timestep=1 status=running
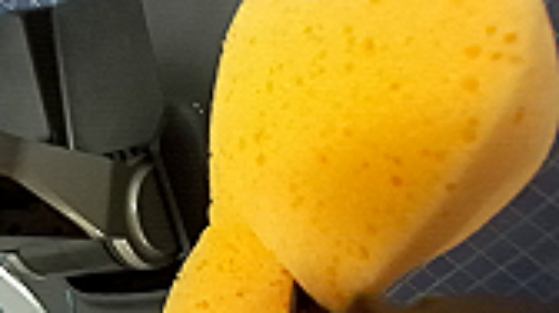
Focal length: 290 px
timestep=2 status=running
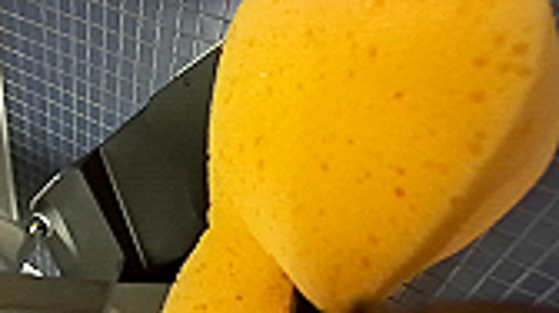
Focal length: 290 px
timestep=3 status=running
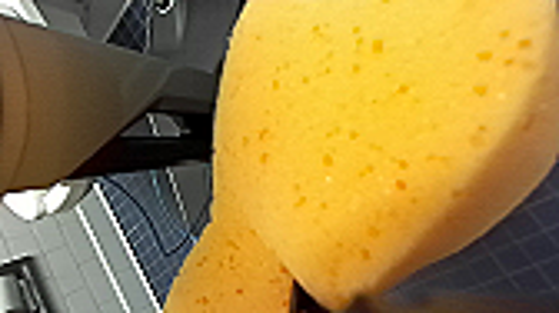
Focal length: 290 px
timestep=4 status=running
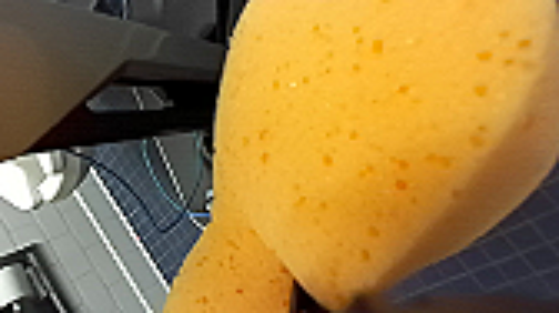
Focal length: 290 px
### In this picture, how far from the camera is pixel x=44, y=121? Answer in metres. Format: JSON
{"result_m": 0.146}

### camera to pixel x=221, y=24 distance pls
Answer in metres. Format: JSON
{"result_m": 0.480}

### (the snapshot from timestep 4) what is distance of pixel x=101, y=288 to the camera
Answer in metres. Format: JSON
{"result_m": 0.936}

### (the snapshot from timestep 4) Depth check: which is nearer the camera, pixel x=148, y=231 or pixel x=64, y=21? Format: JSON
{"result": "pixel x=64, y=21"}

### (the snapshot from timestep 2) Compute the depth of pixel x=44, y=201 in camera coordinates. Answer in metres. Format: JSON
{"result_m": 0.550}

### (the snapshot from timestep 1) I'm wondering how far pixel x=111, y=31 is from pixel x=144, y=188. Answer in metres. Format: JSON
{"result_m": 0.242}

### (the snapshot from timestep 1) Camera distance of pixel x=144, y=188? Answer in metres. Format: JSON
{"result_m": 0.308}

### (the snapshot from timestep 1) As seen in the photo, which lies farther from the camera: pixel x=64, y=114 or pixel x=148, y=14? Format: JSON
{"result": "pixel x=64, y=114"}

